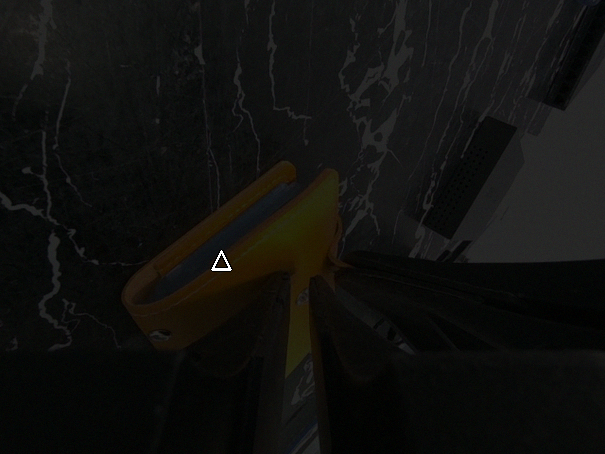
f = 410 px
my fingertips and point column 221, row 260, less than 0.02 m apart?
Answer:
Nope
